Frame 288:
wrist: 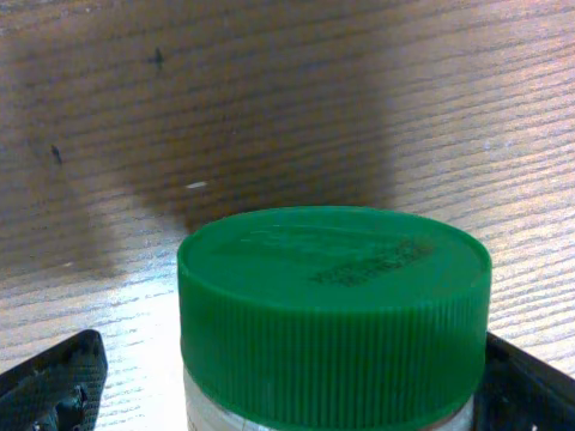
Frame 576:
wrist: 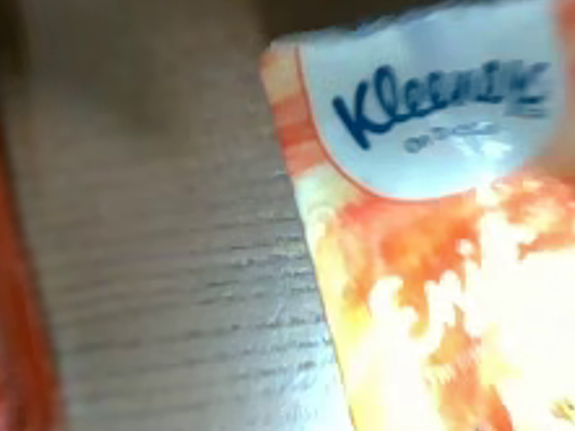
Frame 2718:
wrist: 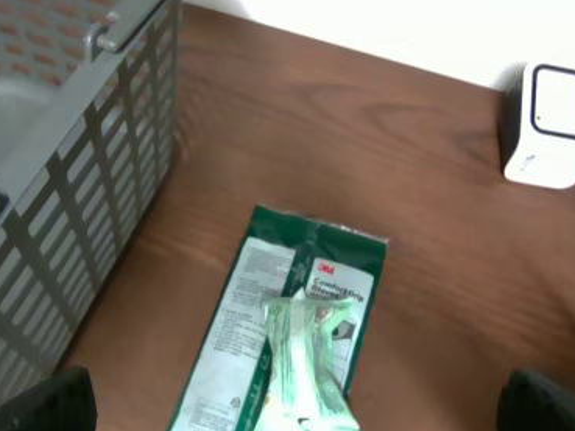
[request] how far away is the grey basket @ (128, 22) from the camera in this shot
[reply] 0.25 meters
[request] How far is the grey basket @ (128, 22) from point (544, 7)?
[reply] 0.49 meters
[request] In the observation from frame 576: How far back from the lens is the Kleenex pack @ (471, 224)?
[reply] 0.11 meters
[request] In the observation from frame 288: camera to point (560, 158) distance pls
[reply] 0.13 meters
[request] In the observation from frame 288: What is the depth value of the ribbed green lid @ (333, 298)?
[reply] 0.06 meters
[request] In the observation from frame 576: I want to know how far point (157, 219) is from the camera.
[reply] 0.15 meters
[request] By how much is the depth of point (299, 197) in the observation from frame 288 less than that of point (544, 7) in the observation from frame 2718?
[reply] 0.44 meters
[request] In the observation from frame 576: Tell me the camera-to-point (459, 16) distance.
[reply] 0.11 meters
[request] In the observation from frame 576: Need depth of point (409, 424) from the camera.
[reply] 0.12 meters
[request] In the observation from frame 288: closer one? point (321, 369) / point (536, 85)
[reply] Point (321, 369)
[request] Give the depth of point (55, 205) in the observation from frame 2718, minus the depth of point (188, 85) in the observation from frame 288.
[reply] 0.17 meters
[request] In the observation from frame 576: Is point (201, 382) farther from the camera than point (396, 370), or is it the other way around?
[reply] Point (201, 382)
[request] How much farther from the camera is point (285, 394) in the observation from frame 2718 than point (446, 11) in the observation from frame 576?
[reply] 0.29 meters
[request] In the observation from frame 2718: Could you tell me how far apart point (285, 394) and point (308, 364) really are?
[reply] 0.03 meters
